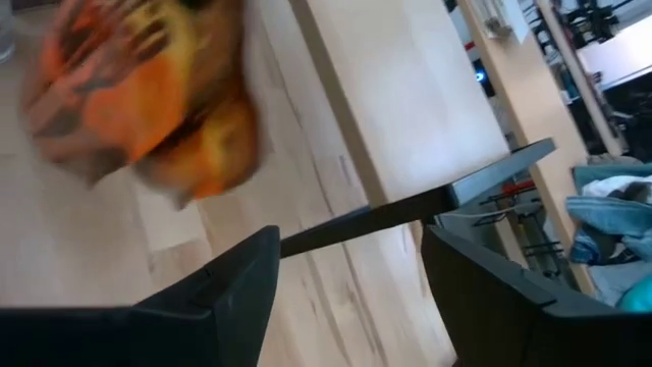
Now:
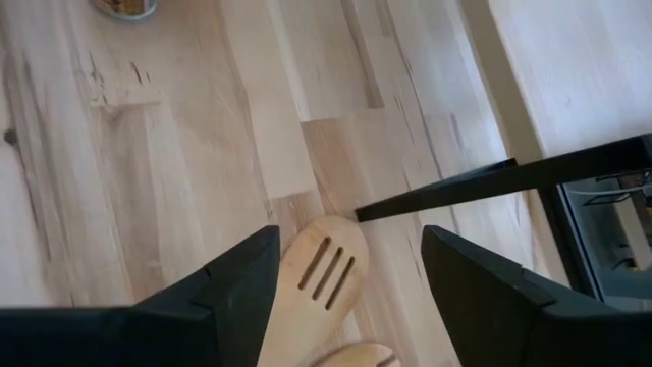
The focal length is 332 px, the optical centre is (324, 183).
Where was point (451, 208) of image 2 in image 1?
[344, 246]
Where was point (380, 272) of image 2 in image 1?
[275, 315]
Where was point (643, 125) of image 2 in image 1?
[473, 169]
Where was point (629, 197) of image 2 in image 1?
[505, 216]
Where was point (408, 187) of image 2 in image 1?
[299, 228]
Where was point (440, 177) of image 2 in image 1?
[330, 217]
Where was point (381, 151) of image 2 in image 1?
[273, 194]
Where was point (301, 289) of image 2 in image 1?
hidden
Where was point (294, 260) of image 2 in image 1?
hidden
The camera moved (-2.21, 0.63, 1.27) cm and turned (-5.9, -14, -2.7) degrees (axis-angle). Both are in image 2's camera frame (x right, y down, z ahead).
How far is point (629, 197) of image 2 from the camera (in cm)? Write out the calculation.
In image 1: (505, 216)
Lens distortion: small
Corrected for the turn = (505, 216) rotated by (5.9, 14, 2.7) degrees = (626, 197)
Disparity in x = 626 - 629 = -3 px, too small to triangulate
Depth by eye ≈ 201.8 cm
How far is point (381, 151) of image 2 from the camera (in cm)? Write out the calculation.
In image 1: (273, 194)
Lens distortion: small
Corrected for the turn = (273, 194) rotated by (5.9, 14, 2.7) degrees = (355, 159)
Disparity in x = 355 - 381 = -26 px
Pixels from centre = 355 - 324 = 31 px
Depth = (focal length · move right - pixels from centre · move ahead) / disparity = (332 · (-2.21) - 31 · 1.27) / (-26) = (-733.72 - 39.37) / (-26) = -773.09 / (-26) = 29.7 cm
